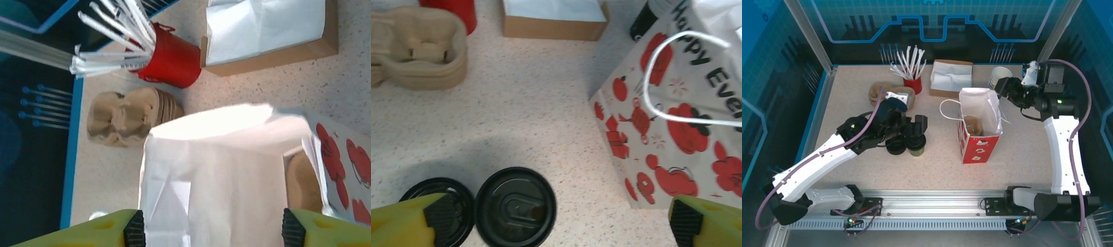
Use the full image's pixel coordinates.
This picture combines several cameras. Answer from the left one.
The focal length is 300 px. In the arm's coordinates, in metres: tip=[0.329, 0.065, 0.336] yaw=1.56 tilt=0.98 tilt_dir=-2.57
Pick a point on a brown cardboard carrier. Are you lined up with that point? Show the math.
Brown cardboard carrier: at (304, 181)
Where the gripper would land, going straight down: (370, 211)
Gap right in the picture ~ -0.095 m
Gap up in the picture ~ 0.034 m
Picture right, in the arm's axes = (cos(yaw), sin(yaw)) = (cos(1.56), sin(1.56)) = (0.011, 1.000)
Picture up, in the arm's axes = (-sin(yaw), cos(yaw)) = (-1.000, 0.011)
Move = gap right * picture right + gap up * picture up = -0.095 * (0.011, 1.000) + 0.034 * (-1.000, 0.011) = (-0.035, -0.095) m
New position = tip + move = (0.329, 0.065) + (-0.035, -0.095) = (0.294, -0.030) m
Length of the move = sqrt((-0.035)**2 + (-0.095)**2) = 0.101 m
Lined up (within 0.02 m)? 0.101 >= 0.02, so no
